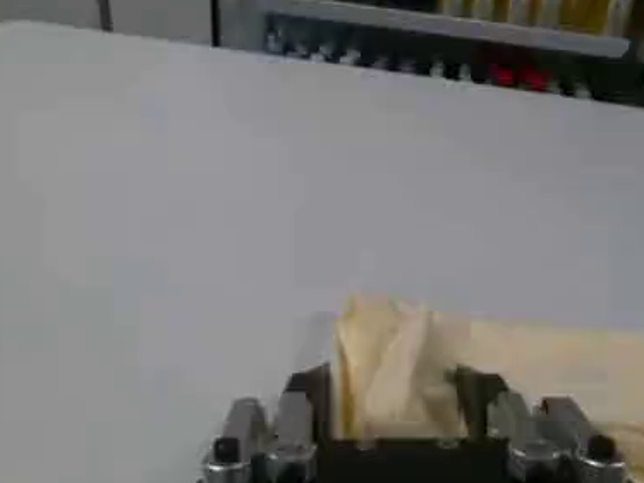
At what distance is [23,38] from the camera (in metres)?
0.610

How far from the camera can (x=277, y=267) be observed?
0.305m

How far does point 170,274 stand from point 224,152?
15.1 centimetres

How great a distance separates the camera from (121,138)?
42.6 centimetres

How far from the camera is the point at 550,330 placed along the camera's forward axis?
0.259m

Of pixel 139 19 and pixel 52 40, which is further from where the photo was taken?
pixel 139 19

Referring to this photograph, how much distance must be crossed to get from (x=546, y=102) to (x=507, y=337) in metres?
0.391

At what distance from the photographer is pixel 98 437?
20.8cm

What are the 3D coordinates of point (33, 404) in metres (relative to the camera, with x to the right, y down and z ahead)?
(-0.108, 0.061, 0.219)

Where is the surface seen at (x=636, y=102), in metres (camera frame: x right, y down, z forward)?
(0.695, -0.307, 1.204)

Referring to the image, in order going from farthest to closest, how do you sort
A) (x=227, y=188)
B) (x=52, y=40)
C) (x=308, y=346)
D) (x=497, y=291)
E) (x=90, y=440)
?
(x=52, y=40), (x=227, y=188), (x=497, y=291), (x=308, y=346), (x=90, y=440)

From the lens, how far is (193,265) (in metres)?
0.301

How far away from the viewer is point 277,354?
0.248 m

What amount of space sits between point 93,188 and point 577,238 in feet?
1.007

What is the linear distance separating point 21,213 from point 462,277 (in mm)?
250

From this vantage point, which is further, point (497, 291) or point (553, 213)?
point (553, 213)

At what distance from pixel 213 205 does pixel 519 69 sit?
1237 mm

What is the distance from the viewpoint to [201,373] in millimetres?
237

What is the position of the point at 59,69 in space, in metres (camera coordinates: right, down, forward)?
(-0.241, -0.158, 0.540)

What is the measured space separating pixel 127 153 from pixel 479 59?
4.098 feet

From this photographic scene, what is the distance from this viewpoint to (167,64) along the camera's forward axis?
0.581m

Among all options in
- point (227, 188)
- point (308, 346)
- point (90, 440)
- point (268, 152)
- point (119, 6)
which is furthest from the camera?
point (119, 6)

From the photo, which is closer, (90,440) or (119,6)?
(90,440)
